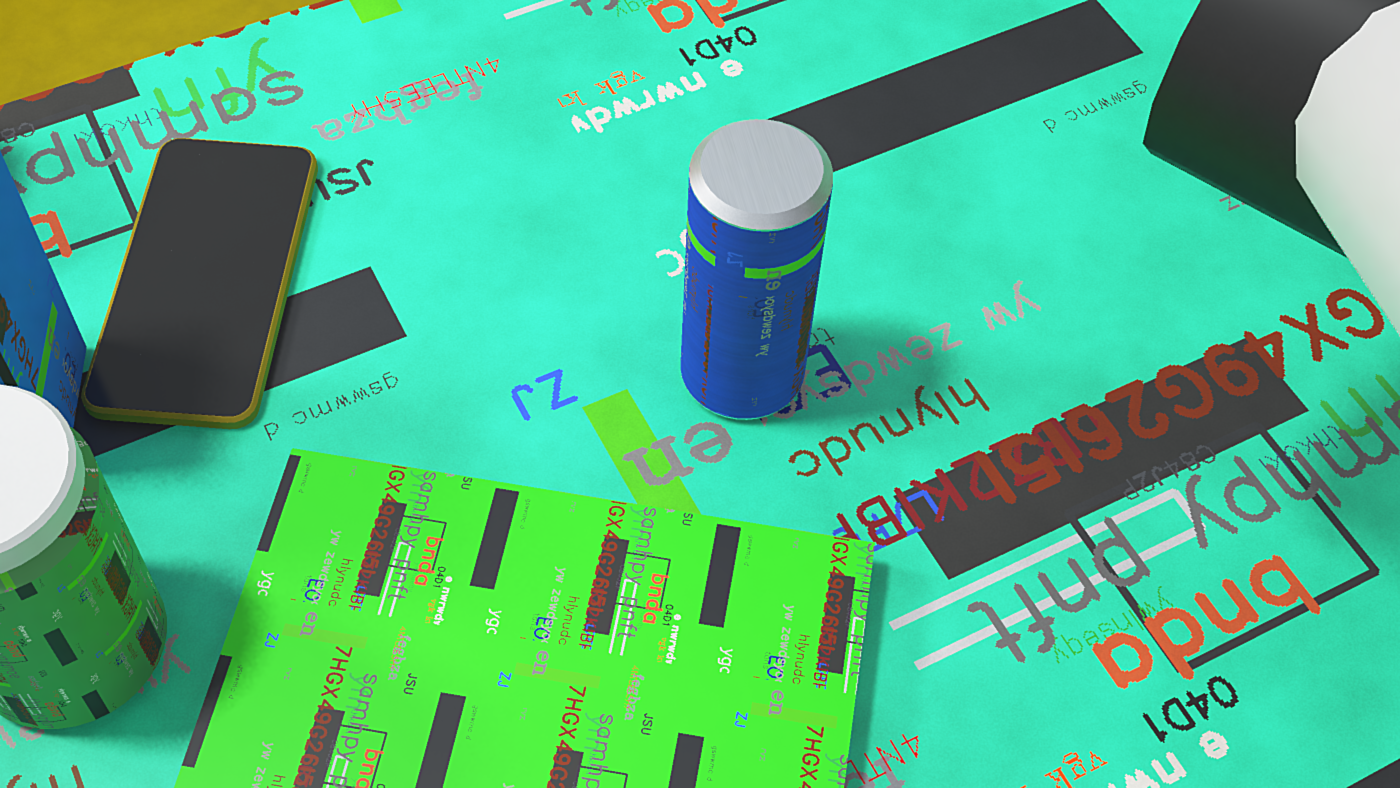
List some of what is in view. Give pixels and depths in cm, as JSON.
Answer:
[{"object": "phone", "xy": [202, 285], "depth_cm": 76.4}]

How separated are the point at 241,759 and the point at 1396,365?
0.508m

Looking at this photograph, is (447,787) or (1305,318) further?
(1305,318)

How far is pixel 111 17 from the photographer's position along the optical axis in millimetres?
2005

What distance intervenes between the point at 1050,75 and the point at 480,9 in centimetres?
28.1

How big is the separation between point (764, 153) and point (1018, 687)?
0.226 metres

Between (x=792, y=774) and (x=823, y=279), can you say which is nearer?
(x=792, y=774)

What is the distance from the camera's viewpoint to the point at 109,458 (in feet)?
2.377

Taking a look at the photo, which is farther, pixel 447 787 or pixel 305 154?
pixel 305 154

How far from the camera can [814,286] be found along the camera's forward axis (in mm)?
688

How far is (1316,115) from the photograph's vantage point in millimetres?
479

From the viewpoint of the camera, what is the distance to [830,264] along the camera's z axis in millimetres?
793

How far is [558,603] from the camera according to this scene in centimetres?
67.6

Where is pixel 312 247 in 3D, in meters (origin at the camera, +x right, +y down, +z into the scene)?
(-0.172, -0.065, 0.788)

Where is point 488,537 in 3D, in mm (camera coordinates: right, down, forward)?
(-82, 56, 691)

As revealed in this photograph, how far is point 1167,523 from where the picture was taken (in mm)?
725

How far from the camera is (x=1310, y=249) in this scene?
31.77 inches

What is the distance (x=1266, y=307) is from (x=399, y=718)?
0.418 m
